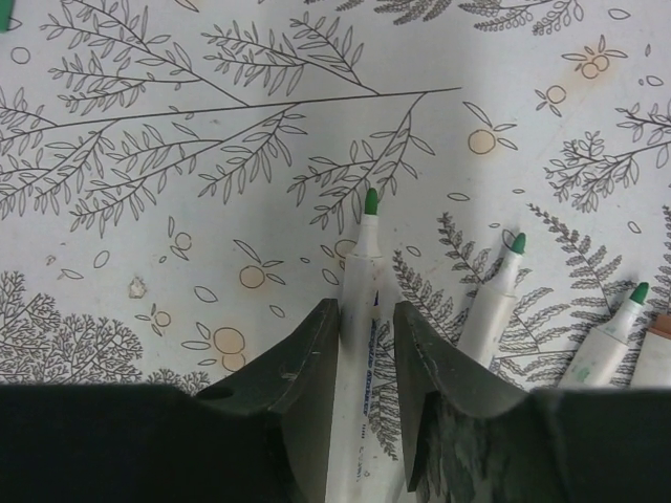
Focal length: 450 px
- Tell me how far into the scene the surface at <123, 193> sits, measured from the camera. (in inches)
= 6.3
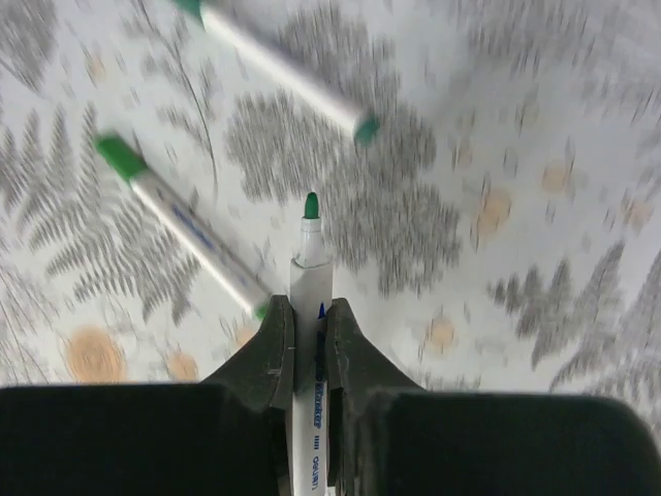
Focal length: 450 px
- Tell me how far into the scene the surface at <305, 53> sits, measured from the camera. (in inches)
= 7.7
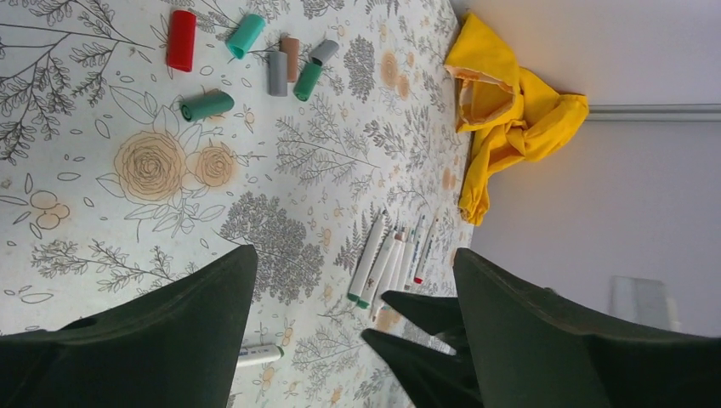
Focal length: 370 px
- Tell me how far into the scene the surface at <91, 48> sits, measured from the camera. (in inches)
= 6.7
